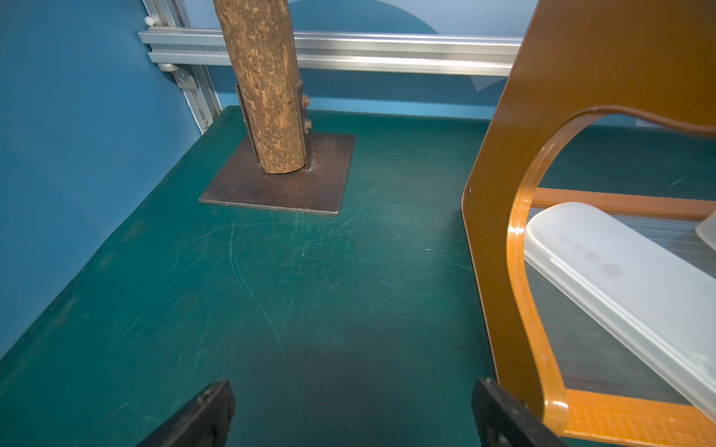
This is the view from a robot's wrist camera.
Q1. camera to the surface at (150, 195) distance pls
In cm, please.
A1. 25.1

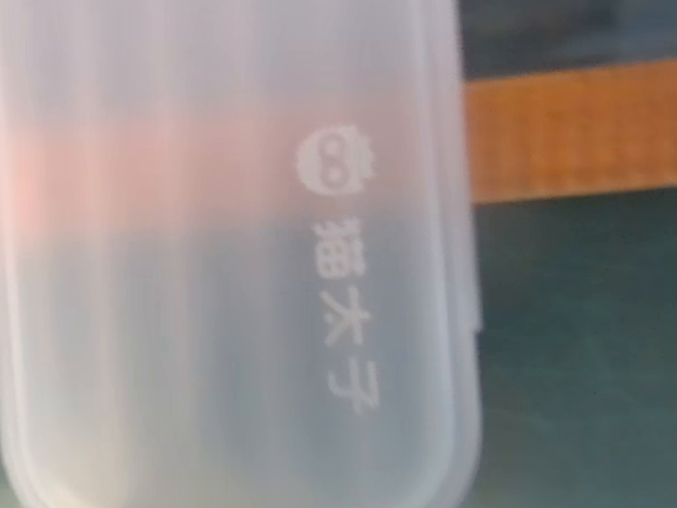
Q2. camera to the surface at (66, 28) distance pls
In cm, please.
A2. 8.8

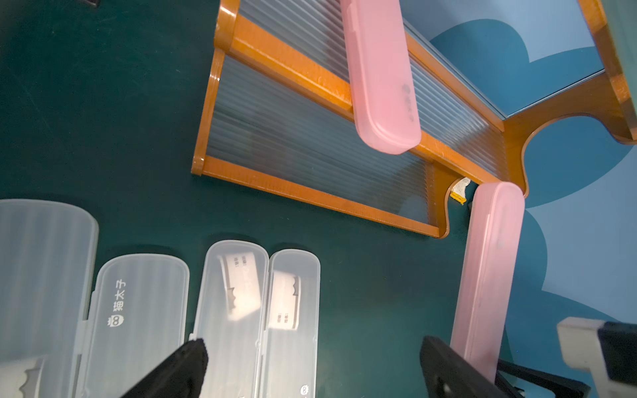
Q3. camera to the surface at (510, 274) distance pls
In cm, please.
A3. 20.5

